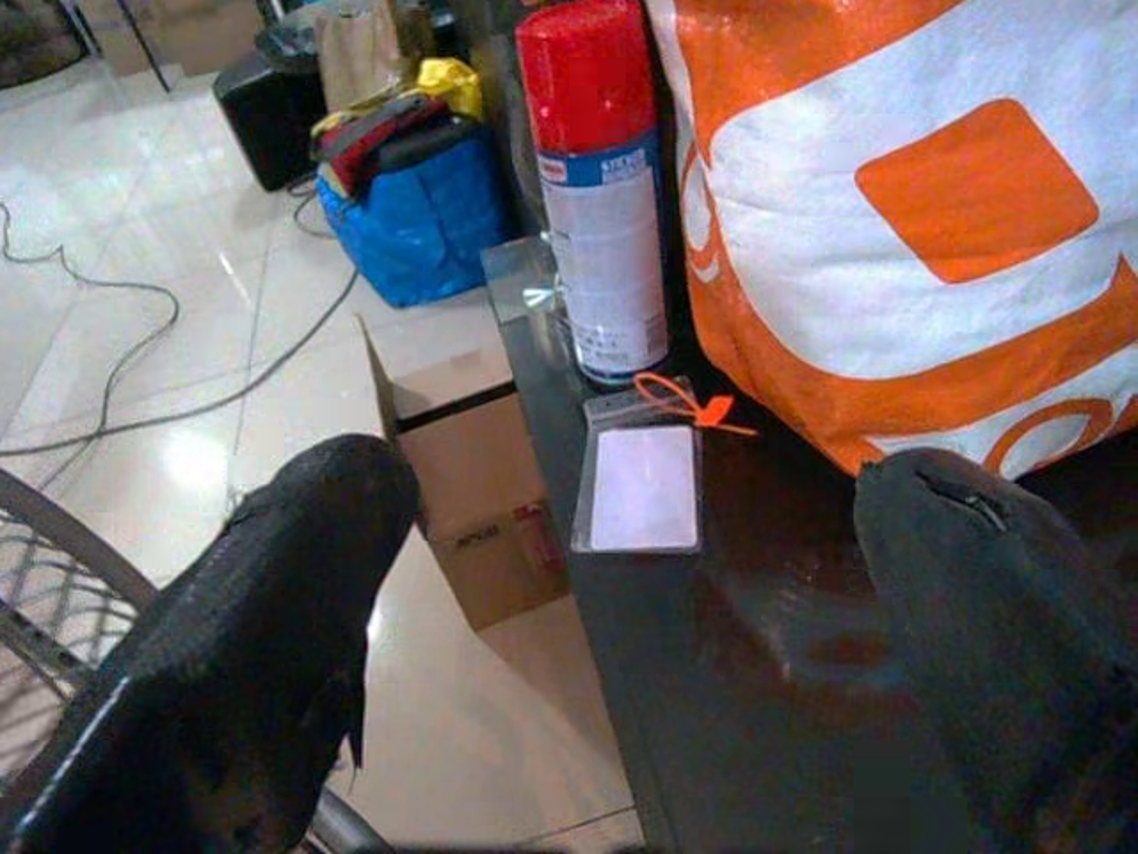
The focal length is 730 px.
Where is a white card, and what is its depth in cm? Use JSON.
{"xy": [646, 467], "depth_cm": 37.5}
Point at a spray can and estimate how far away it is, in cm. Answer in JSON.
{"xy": [582, 52], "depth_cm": 30.7}
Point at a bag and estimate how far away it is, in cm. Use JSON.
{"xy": [911, 169], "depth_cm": 23.4}
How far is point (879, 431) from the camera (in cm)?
30.1
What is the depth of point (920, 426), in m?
0.293
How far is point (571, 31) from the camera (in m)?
0.304
